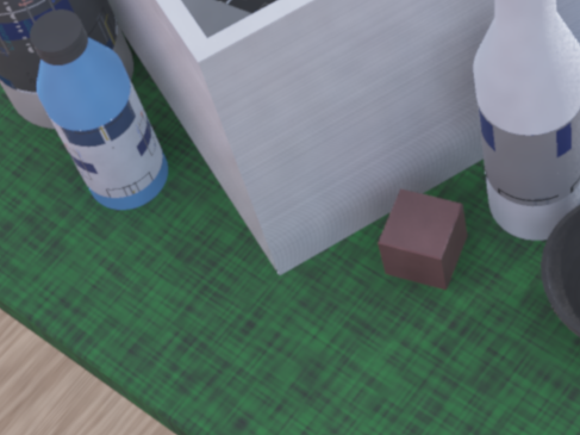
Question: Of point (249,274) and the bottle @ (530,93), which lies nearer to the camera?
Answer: the bottle @ (530,93)

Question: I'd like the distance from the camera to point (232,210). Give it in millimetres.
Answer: 943 mm

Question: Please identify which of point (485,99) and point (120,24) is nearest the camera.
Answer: point (485,99)

